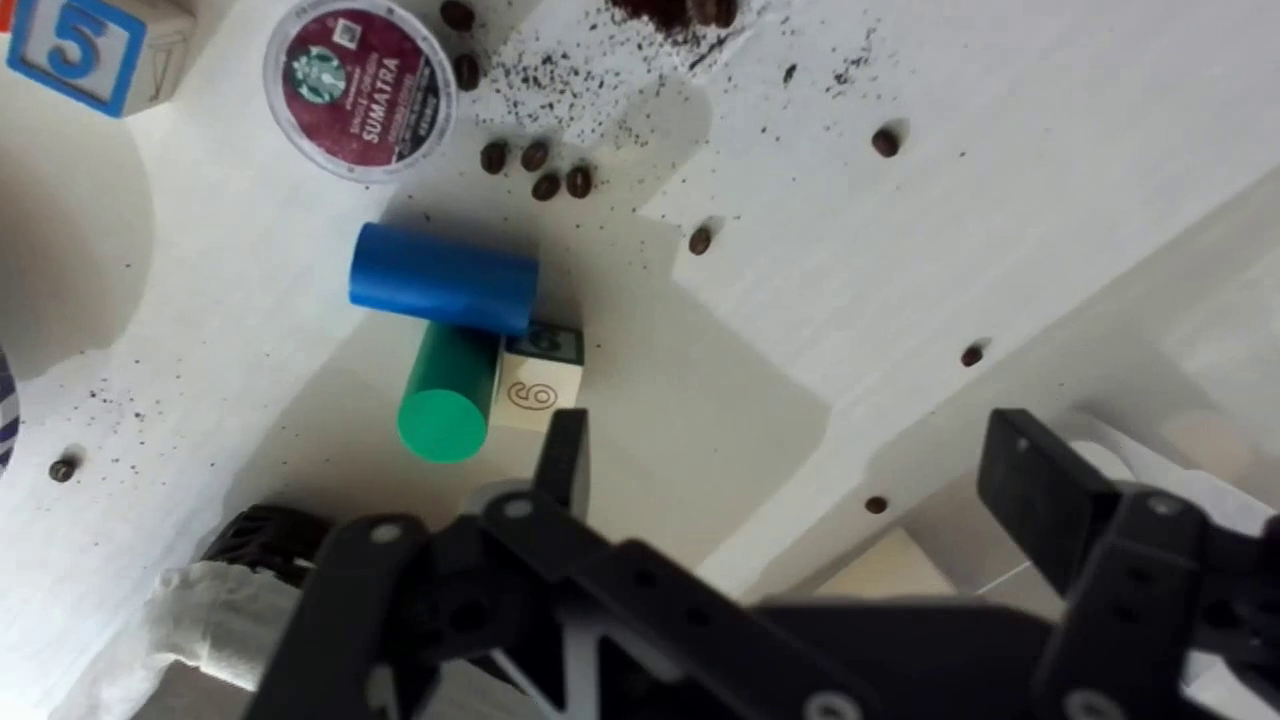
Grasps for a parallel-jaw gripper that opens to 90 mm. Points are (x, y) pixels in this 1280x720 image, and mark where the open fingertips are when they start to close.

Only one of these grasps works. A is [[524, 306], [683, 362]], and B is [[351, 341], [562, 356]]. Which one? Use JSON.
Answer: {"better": "B", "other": "finger_hits_object"}

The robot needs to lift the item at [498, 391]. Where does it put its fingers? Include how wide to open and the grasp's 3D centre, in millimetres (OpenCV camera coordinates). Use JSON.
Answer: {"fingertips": [[441, 465], [546, 261]], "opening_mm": 89, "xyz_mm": [-53, 2, 254]}

